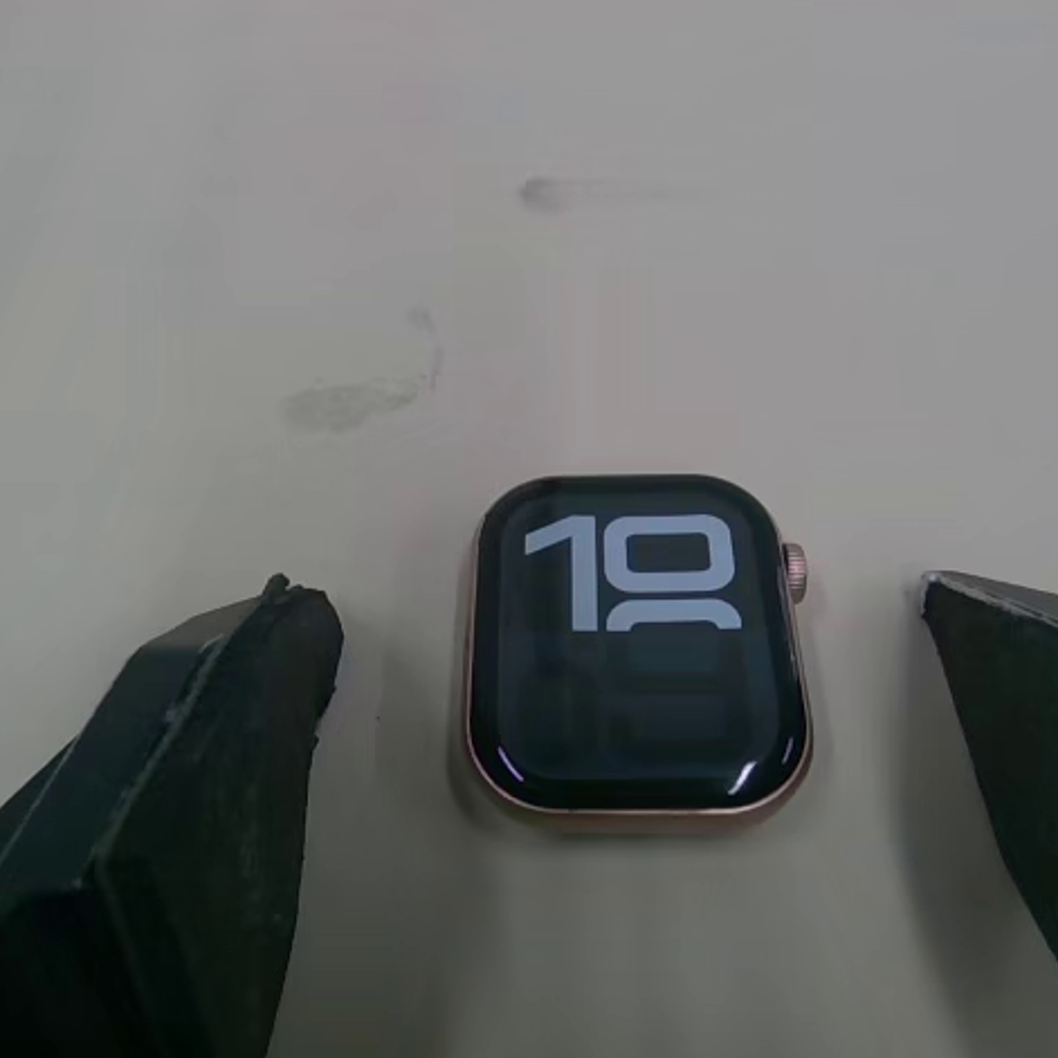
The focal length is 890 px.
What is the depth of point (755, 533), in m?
0.101
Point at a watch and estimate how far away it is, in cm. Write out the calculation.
Location: (632, 648)
Edge pixels: (636, 477), (636, 818)
Size in the image = 818 − 477 = 341 px
Actual size ≈ 3.9 cm
Distance = focal length × actual size ÷ size in the image = 890 × 3.9 ÷ 341 = 10.2 cm
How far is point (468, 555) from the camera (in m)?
0.107
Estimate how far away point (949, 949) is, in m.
0.086
